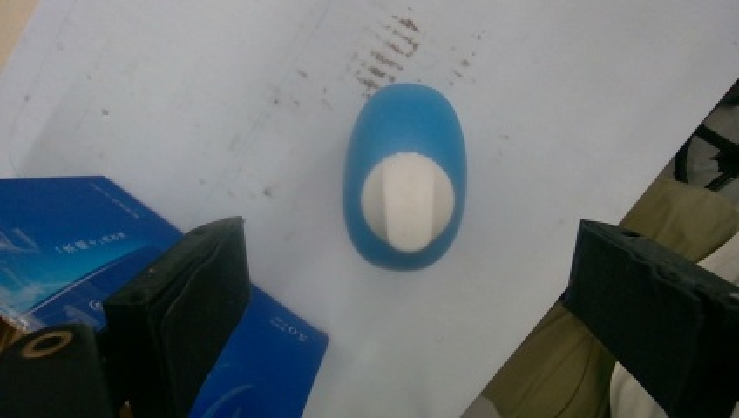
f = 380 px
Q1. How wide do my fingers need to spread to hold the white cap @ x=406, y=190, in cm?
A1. Approximately 3.2 cm

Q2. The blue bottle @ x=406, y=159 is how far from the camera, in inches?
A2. Approximately 5.2 in

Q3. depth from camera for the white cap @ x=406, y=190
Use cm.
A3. Approximately 12.4 cm

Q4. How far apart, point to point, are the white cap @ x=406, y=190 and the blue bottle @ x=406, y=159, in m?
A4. Approximately 0.014 m

